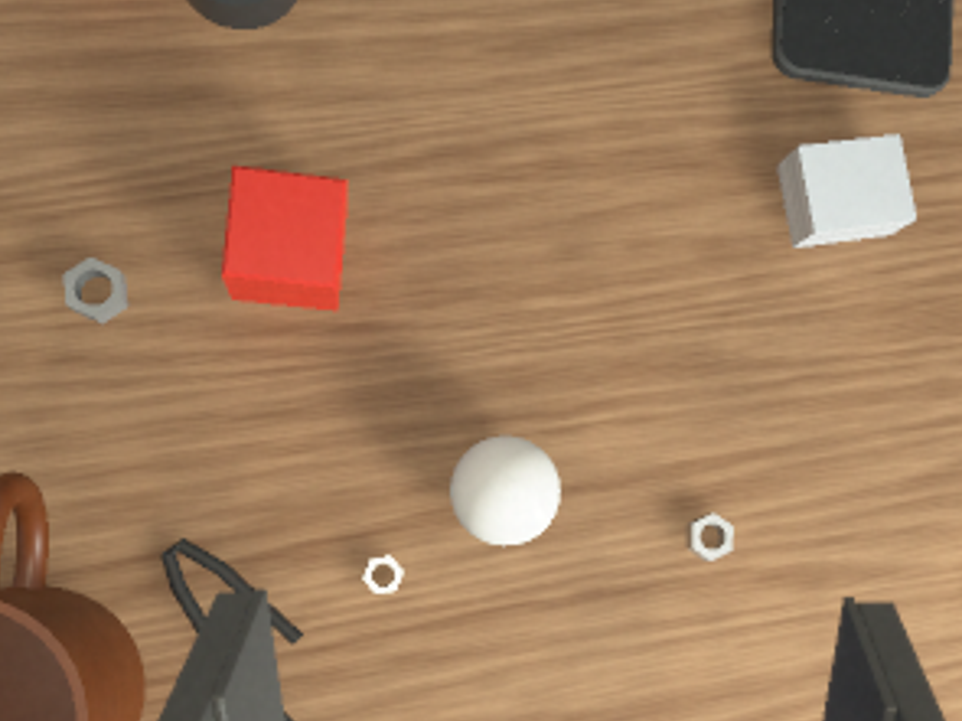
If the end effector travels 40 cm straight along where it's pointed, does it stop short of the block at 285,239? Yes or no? no
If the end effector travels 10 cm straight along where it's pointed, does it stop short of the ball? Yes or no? yes
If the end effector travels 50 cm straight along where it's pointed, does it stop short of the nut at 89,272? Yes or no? no
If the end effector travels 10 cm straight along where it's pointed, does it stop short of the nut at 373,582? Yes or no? yes
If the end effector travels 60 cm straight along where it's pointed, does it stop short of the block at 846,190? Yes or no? no
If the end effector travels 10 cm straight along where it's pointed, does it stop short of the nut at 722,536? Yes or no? yes
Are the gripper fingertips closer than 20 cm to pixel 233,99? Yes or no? no
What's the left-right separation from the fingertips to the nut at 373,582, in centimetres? 6.6 cm left
